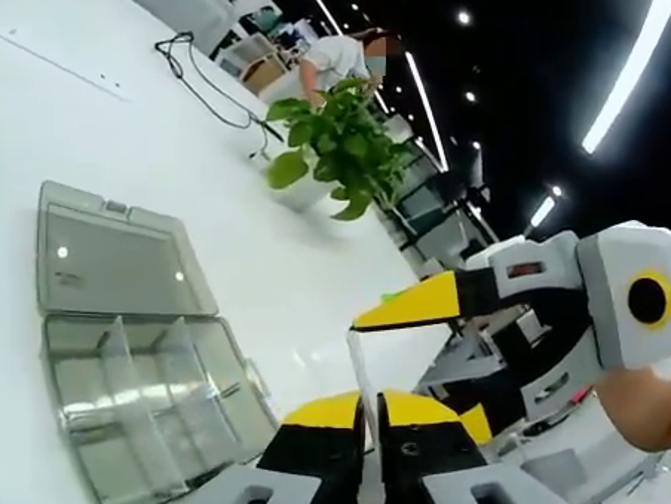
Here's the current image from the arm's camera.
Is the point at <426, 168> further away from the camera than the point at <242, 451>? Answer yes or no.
yes
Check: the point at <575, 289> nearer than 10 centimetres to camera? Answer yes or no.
no
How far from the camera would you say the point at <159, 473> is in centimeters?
14.8 centimetres
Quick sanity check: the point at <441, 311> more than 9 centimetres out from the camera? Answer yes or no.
yes
